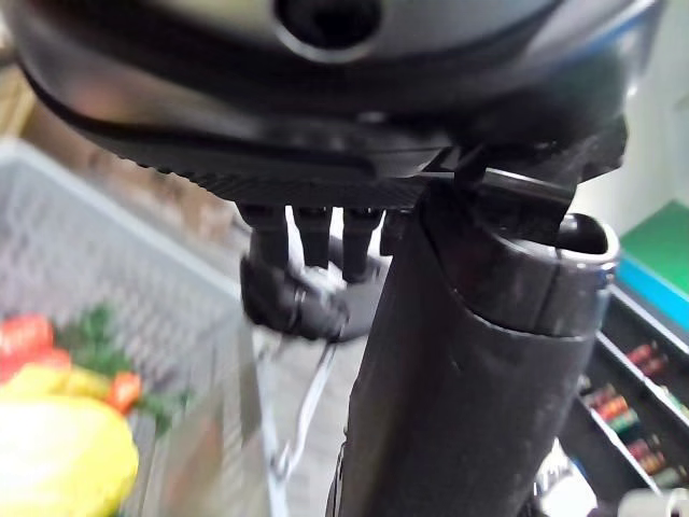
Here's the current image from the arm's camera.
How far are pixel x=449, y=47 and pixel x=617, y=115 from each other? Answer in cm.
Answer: approx. 2.9cm
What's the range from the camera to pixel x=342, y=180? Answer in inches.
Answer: approx. 2.3in
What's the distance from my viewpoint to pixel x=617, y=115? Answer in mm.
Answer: approx. 47mm
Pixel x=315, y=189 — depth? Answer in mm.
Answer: approx. 71mm
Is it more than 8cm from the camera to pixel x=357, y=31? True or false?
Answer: false
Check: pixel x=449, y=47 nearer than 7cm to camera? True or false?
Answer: true
